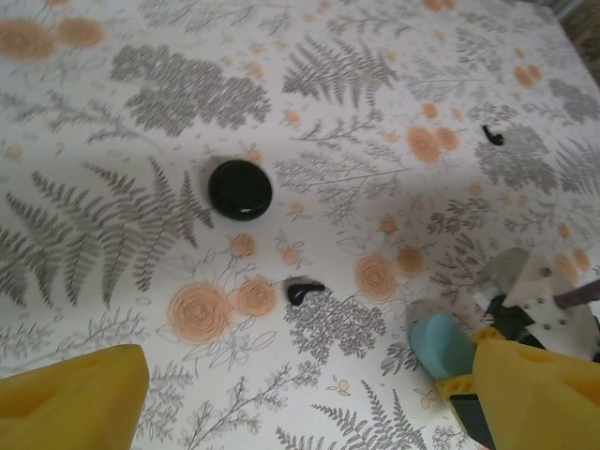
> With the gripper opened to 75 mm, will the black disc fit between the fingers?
Yep.
